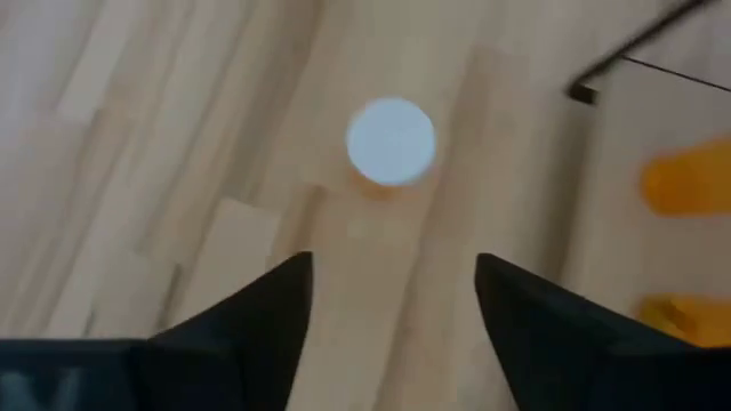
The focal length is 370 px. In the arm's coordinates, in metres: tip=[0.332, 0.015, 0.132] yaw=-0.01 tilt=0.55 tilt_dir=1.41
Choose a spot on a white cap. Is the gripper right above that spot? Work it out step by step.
White cap: pixel (392, 138)
Going straight down, the gripper lands at: (364, 278)
Gap right in the image ≈ 0.007 m
Gap up in the image ≈ 0.068 m
Image right, in the arm's axes = (cos(yaw), sin(yaw)) = (cos(-0.01), sin(-0.01)) = (1.000, -0.010)
Image up, in the arm's axes = (-sin(yaw), cos(yaw)) = (0.010, 1.000)
Move = gap right × image right + gap up × image up = 0.007 × (1.000, -0.010) + 0.068 × (0.010, 1.000) = (0.008, 0.068) m
New position = tip + move = (0.332, 0.015) + (0.008, 0.068) = (0.340, 0.083) m
Distance to move = √(0.008² + 0.068²) = 0.068 m
Lined up (within 0.02 m)? 0.068 ≥ 0.02, so no
